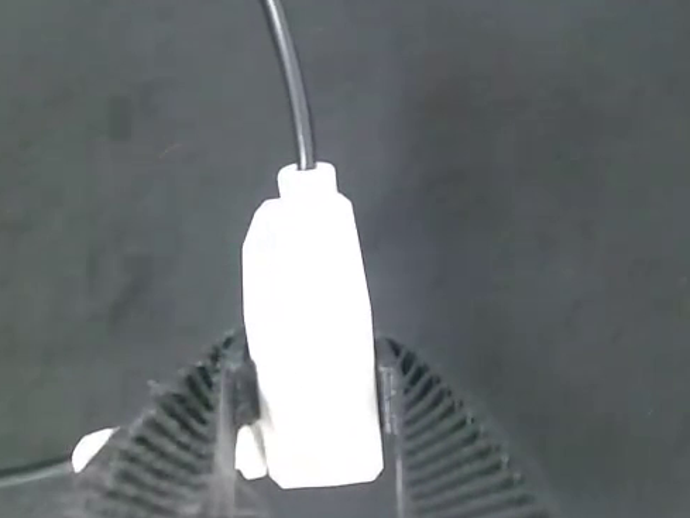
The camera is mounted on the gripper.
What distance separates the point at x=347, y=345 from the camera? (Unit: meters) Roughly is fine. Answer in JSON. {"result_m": 0.12}
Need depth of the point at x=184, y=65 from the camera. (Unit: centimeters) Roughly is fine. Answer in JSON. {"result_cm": 18}
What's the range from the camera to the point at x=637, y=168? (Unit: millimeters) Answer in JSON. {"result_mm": 193}
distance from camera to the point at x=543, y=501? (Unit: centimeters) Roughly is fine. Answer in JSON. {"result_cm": 9}
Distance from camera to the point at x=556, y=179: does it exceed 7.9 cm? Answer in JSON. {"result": true}
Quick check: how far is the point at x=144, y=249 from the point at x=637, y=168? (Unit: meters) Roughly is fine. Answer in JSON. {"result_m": 0.15}
